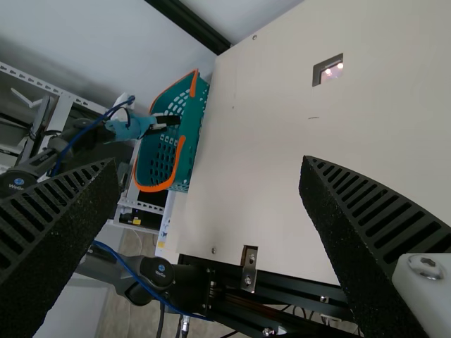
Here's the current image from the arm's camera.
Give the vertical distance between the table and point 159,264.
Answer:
11.7 centimetres
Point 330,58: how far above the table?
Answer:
0.0 centimetres
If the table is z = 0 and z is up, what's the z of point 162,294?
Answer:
10.3 centimetres
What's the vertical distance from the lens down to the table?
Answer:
40.3 centimetres
